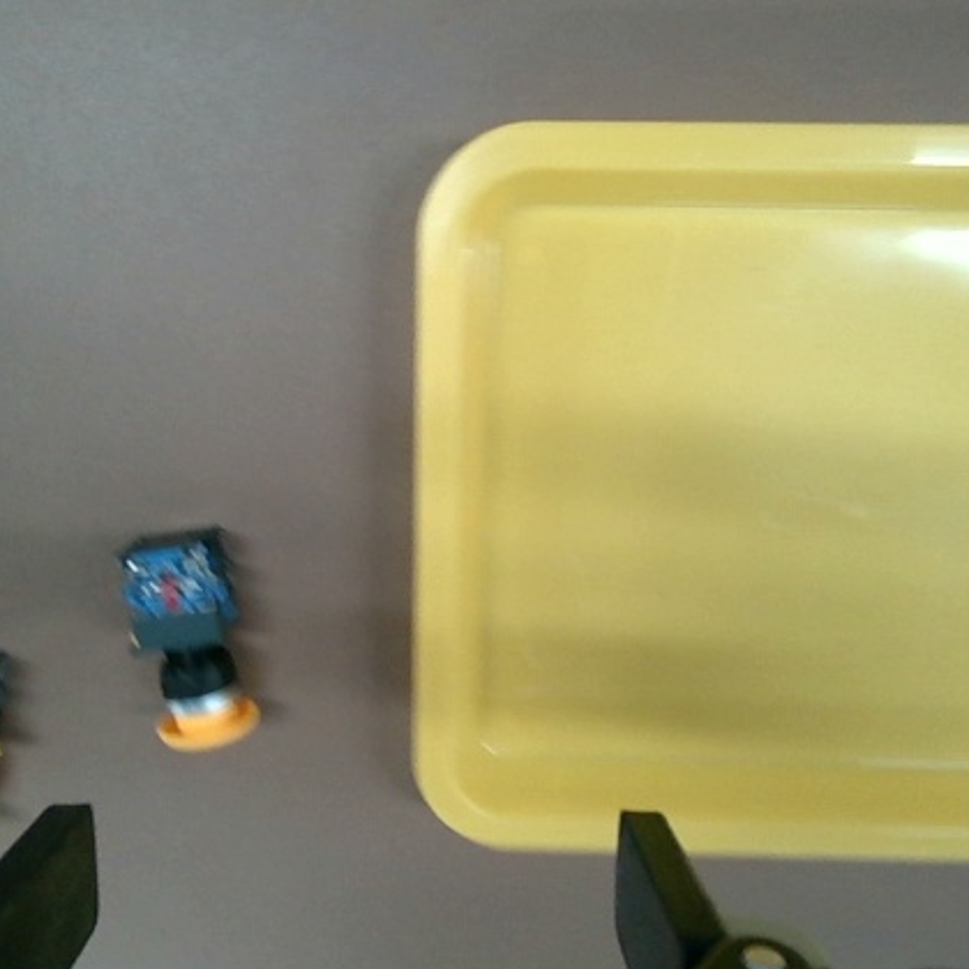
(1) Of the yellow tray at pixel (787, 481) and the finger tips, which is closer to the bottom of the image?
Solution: the finger tips
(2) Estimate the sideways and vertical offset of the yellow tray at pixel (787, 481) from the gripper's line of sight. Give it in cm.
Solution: right by 14.9 and up by 4.9
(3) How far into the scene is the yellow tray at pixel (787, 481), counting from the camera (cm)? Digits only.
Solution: 33.4
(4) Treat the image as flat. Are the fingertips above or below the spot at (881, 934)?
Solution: above
